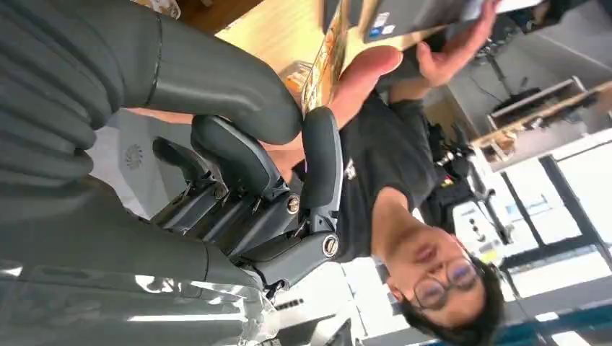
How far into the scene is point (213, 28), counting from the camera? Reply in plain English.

Point (213, 28) sits 18.6 cm from the camera.

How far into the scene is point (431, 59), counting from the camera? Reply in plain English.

Point (431, 59) sits 60.1 cm from the camera.

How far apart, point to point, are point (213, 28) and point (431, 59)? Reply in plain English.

distance from point (213, 28) to point (431, 59) is roughly 52.9 cm

